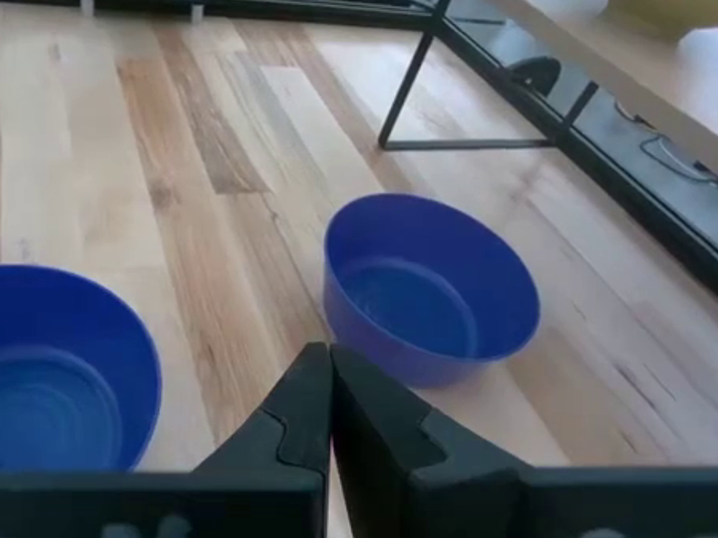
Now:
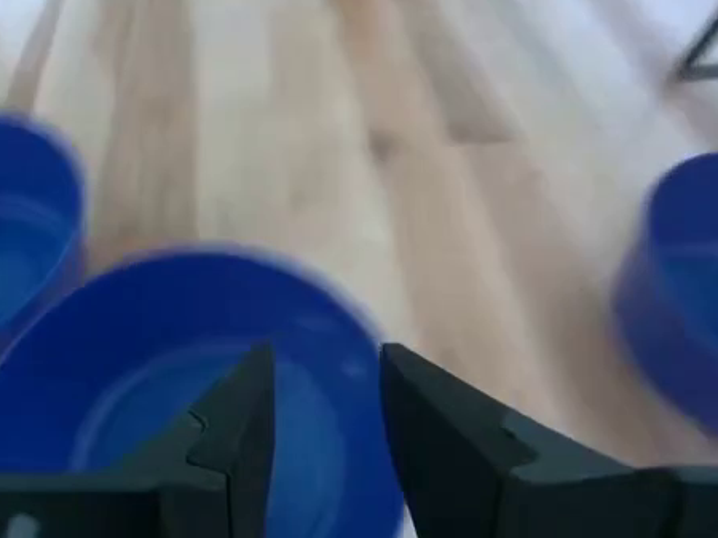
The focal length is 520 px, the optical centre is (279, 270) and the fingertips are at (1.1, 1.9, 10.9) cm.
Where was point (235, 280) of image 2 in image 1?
[42, 290]
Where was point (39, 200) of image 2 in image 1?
out of view
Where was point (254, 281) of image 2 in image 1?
[59, 292]
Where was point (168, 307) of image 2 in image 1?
out of view
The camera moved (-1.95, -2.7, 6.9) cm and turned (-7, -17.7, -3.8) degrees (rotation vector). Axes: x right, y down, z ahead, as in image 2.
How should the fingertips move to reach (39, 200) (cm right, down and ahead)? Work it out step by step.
In image 1: out of view, so can't triangulate
Estimated depth ~ 22.5 cm
Right of the camera = (x - centre x) * depth / focal length = (39 - 279) * 22.5 / 520 = -10.4 cm
Down from the camera = (y - centre y) * depth / focal length = (200 - 270) * 22.5 / 520 = -3.0 cm
Offset = (right, down, depth) - fingertips = (-10.4, -3.0, 22.5) - (1.1, 1.9, 10.9) = (-11.5, -4.9, 11.6) cm
Would closing now pinch that exact spot? no
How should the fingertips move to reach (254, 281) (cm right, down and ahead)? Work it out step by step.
In image 1: (59, 292)
Lens distortion: small
Corrected for the turn = (59, 292) rotated by (7, 17.7, 3.8) degrees = (232, 220)
Shift in y = 220 - 281 = -61 px
Pixels from centre = 220 - 270 = -50 px
Depth = (focal length * move down - pixels from centre * move ahead) / shift = (520 * (-2.7) - (-50) * 6.9) / (-61) = (-1404 - (-345)) / (-61) = -1059 / (-61) = 17.4 cm
Right of the camera = (x - centre x) * depth / focal length = (254 - 279) * 17.4 / 520 = -0.8 cm
Down from the camera = (y - centre y) * depth / focal length = (281 - 270) * 17.4 / 520 = 0.4 cm
Offset = (right, down, depth) - fingertips = (-0.8, 0.4, 17.4) - (1.1, 1.9, 10.9) = (-1.9, -1.5, 6.5) cm
Would closing now pinch that exact spot? no
